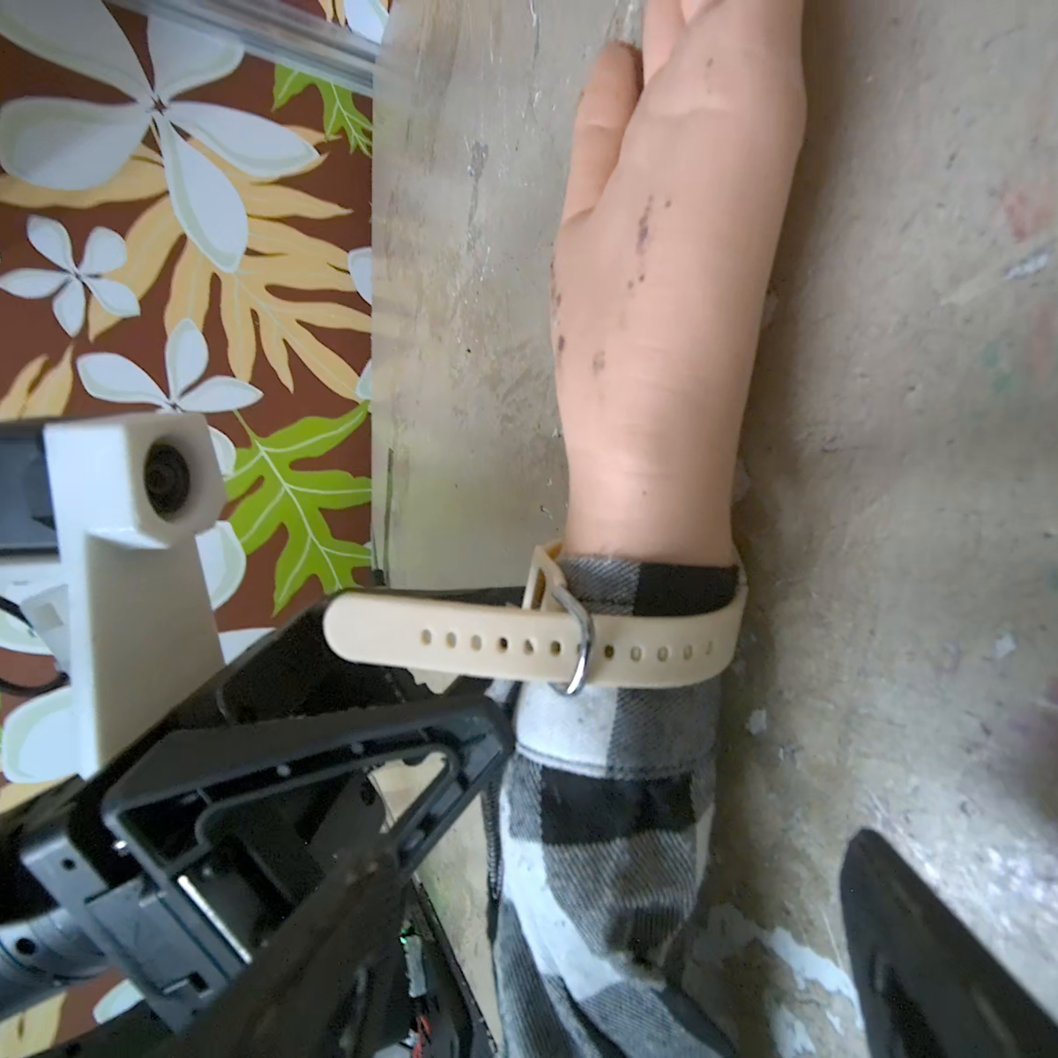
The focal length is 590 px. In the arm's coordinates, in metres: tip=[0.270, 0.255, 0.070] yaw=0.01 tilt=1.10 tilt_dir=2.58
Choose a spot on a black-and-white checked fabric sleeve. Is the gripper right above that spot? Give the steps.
Black-and-white checked fabric sleeve: at (605, 817)
Spot straight below the gripper: (867, 790)
Error right in the picture ≈ -0.028 m
Error up in the picture ≈ -0.006 m
Picture right, in the arm's axes = (cos(yaw), sin(yaw)) = (cos(0.01), sin(0.01)) = (1.000, 0.010)
Picture up, in the arm's axes = (-sin(yaw), cos(yaw)) = (-0.010, 1.000)
Move = error right × picture right + error up × picture up = -0.028 × (1.000, 0.010) + (-0.006) × (-0.010, 1.000) = (-0.028, -0.006) m
Target = tip + move = (0.270, 0.255) + (-0.028, -0.006) = (0.242, 0.249) m
Length of the move = √((-0.028)² + (-0.006)²) = 0.029 m
Lined up (within 0.02 m)? 0.029 ≥ 0.02, so no
